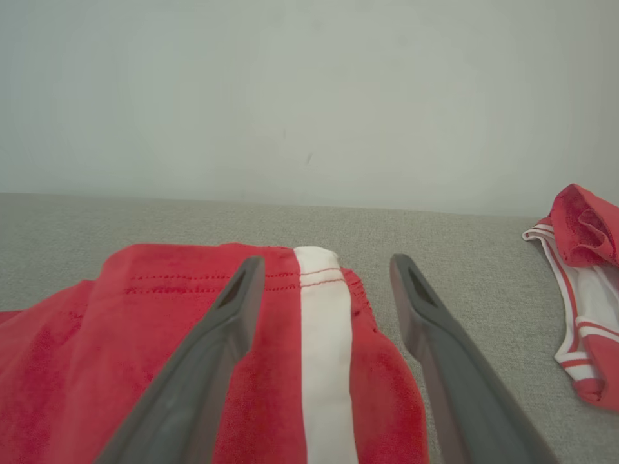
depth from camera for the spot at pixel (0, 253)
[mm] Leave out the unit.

319

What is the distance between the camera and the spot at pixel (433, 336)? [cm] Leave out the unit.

7.4

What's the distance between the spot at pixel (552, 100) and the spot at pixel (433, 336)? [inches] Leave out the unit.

16.9

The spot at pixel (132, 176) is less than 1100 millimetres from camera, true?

yes

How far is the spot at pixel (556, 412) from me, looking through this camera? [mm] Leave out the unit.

141

